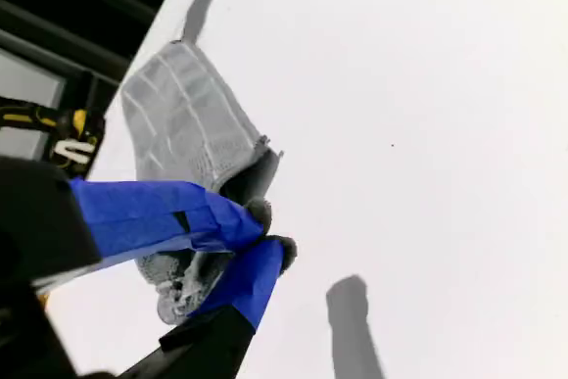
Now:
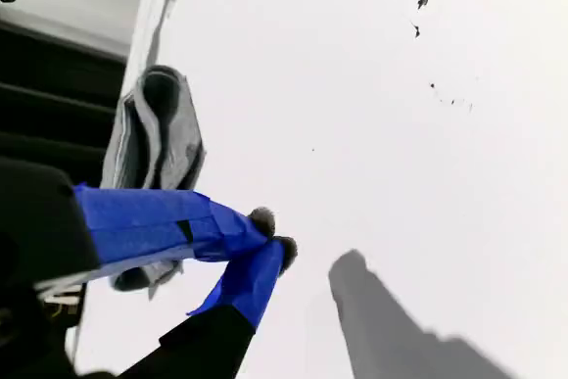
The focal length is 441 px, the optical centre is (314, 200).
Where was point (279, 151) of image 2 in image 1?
[352, 125]
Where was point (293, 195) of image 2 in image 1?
[354, 181]
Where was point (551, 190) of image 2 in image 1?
out of view
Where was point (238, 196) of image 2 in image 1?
[289, 148]
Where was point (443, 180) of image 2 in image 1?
[544, 261]
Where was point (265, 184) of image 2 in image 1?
[325, 153]
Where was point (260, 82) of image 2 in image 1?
[352, 36]
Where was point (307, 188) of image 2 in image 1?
[374, 183]
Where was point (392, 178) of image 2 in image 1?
[480, 226]
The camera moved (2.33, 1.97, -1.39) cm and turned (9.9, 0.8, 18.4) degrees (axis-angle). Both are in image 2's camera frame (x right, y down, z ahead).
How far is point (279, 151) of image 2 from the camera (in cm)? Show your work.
Same point in image 1: (352, 125)
Lens distortion: small
With the camera's turn undone = (352, 125) rotated by (-9.9, -0.8, -18.4) degrees = (332, 194)
Shift in x = 332 - 279 = 53 px
Pixels from centre = 332 - 314 = 18 px
Depth = (focal length * move right - pixels from centre * move ahead) / shift = (441 * 2.33 - 18 * (-1.39)) / 53 = (1027.53 - (-25.02)) / 53 = 1052.55 / 53 = 19.9 cm
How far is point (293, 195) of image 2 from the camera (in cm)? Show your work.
Same point in image 1: (354, 181)
Lens distortion: small
With the camera's turn undone = (354, 181) rotated by (-9.9, -0.8, -18.4) degrees = (352, 245)
Shift in x = 352 - 293 = 59 px
Pixels from centre = 352 - 314 = 38 px
Depth = (focal length * move right - pixels from centre * move ahead) / shift = (441 * 2.33 - 38 * (-1.39)) / 59 = (1027.53 - (-52.82)) / 59 = 1080.35 / 59 = 18.3 cm
